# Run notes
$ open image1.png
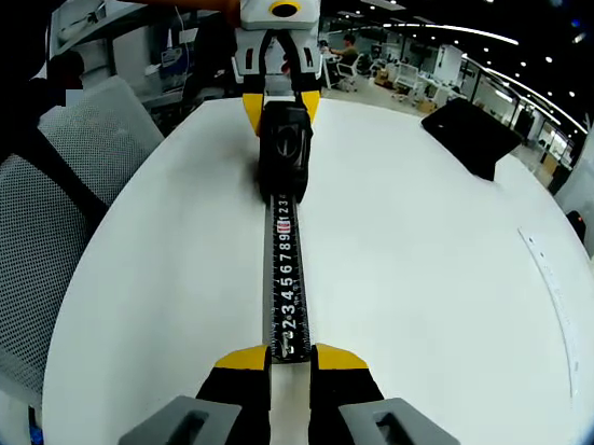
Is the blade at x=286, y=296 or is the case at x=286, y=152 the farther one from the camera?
the case

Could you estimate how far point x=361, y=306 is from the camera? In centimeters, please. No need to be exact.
15 cm

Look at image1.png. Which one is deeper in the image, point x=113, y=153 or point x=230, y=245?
point x=113, y=153

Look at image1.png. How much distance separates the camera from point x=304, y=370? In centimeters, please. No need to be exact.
12 cm

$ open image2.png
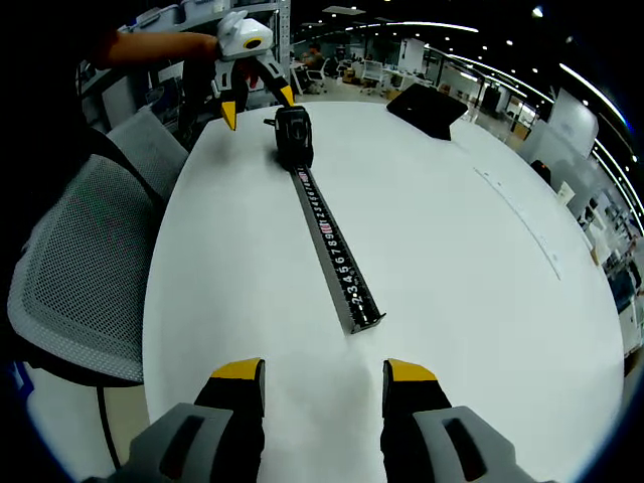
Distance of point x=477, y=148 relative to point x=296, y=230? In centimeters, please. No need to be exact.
60 cm

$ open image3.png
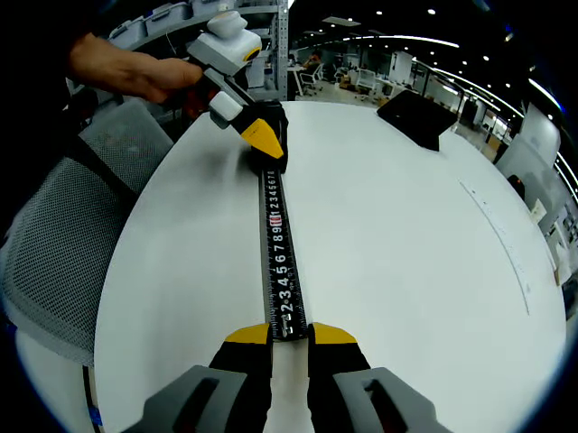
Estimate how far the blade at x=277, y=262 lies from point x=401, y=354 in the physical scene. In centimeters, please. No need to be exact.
13 cm

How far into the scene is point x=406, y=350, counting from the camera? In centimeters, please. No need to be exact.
11 cm

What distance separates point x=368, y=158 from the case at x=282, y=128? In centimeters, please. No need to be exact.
16 cm

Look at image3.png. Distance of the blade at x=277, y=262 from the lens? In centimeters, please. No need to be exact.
15 cm

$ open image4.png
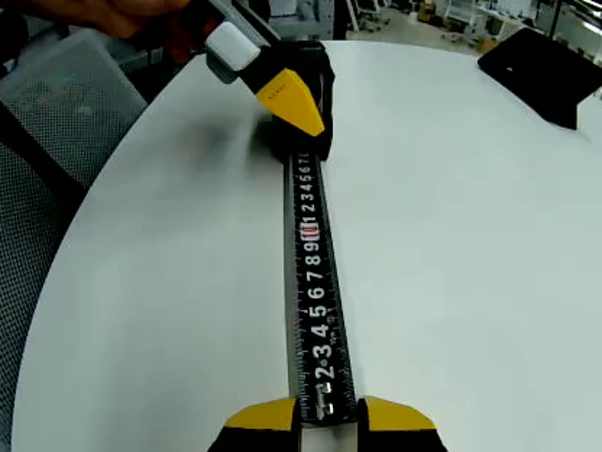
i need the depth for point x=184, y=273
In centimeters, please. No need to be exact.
17 cm

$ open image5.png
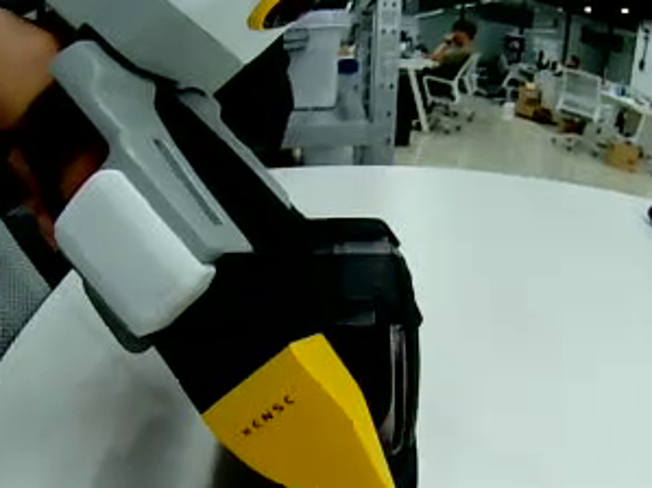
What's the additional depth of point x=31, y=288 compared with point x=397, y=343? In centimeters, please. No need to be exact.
17 cm

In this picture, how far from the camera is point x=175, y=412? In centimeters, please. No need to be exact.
19 cm

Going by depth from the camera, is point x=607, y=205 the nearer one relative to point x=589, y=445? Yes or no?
no

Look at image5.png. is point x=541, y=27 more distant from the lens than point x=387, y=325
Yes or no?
yes

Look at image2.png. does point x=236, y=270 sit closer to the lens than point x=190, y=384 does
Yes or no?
no

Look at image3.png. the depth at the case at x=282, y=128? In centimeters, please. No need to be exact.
21 cm

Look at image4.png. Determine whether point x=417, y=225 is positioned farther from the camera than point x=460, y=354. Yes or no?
yes

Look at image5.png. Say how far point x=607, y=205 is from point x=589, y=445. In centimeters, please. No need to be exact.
39 cm

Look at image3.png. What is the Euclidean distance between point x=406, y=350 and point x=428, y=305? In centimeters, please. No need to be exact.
5 cm

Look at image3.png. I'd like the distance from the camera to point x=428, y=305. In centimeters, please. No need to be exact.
13 cm

